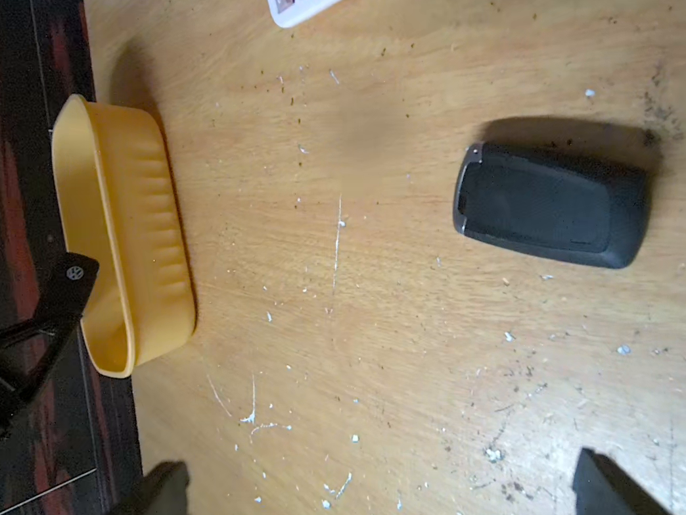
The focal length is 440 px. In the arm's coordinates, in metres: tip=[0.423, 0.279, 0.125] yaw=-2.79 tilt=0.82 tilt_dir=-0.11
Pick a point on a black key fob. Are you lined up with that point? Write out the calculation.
Black key fob: pixel (549, 205)
Going straight down, the gripper lands at: (573, 336)
Error right in the picture: about -0.004 m
Error up in the picture: about 0.050 m
Picture right, in the arm's axes = (cos(yaw), sin(yaw)) = (cos(-2.79), sin(-2.79)) = (-0.939, -0.344)
Picture up, in the arm's axes = (-sin(yaw), cos(yaw)) = (0.344, -0.939)
Move = error right * picture right + error up * picture up = -0.004 * (-0.939, -0.344) + 0.050 * (0.344, -0.939) = (0.021, -0.046) m
New position = tip + move = (0.423, 0.279) + (0.021, -0.046) = (0.444, 0.233) m
Distance to move = sqrt(0.021^2 + (-0.046)^2) = 0.051 m
Lined up (within 0.02 m)? 0.051 >= 0.02, so no
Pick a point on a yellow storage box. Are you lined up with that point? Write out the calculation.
Yellow storage box: pixel (115, 191)
Going straight down, the gripper lands at: (573, 336)
Error right in the picture: about -0.358 m
Error up in the picture: about 0.044 m
Picture right, in the arm's axes = (cos(yaw), sin(yaw)) = (cos(-2.79), sin(-2.79)) = (-0.939, -0.344)
Picture up, in the arm's axes = (-sin(yaw), cos(yaw)) = (0.344, -0.939)
Move = error right * picture right + error up * picture up = -0.358 * (-0.939, -0.344) + 0.044 * (0.344, -0.939) = (0.351, 0.082) m
New position = tip + move = (0.423, 0.279) + (0.351, 0.082) = (0.774, 0.361) m
Distance to move = sqrt(0.351^2 + 0.082^2) = 0.360 m
Lined up (within 0.02 m)? 0.360 >= 0.02, so no
